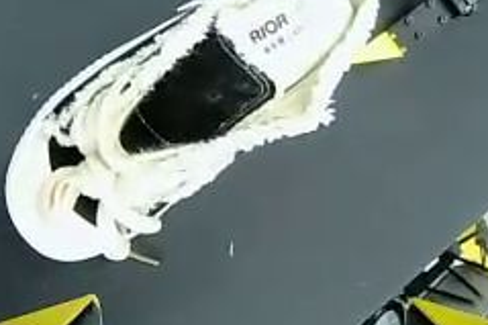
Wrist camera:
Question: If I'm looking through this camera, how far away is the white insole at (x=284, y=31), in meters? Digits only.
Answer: 0.260

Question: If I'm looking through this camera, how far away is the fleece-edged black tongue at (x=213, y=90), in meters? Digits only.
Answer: 0.188

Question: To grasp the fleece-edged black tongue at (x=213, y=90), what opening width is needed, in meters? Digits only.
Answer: 0.036

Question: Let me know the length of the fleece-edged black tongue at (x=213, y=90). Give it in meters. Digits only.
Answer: 0.057

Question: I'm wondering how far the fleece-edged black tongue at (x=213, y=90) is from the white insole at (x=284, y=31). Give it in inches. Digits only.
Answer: 3.7

